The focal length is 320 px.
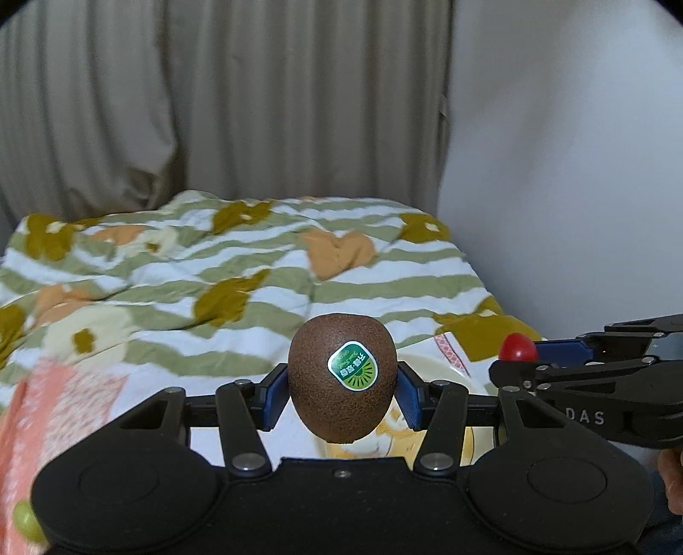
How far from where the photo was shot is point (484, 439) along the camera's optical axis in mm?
293

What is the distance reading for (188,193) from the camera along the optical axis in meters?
1.151

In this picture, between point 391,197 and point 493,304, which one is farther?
point 391,197

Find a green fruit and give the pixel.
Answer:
(26,521)

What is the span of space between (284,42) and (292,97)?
24.2 centimetres

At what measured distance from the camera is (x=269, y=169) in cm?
126.0

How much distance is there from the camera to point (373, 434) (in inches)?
12.49

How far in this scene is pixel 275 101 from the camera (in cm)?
106.4

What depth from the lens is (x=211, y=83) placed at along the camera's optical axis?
36.44 inches

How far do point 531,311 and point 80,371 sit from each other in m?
1.092

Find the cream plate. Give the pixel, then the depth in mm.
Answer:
(443, 368), 361 mm

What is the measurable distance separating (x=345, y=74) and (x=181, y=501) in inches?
52.67

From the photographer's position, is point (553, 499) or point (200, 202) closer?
point (553, 499)

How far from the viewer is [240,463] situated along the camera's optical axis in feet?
0.198

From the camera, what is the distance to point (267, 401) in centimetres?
11.0

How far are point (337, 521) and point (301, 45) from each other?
1.318 m

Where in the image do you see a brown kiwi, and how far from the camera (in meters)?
(337,367), 0.127 meters

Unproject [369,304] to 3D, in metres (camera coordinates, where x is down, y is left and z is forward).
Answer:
(0.017, -0.065, 0.777)

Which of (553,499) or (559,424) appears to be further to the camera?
(559,424)

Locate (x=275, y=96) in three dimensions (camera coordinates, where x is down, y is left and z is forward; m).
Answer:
(-0.788, 0.263, 1.050)
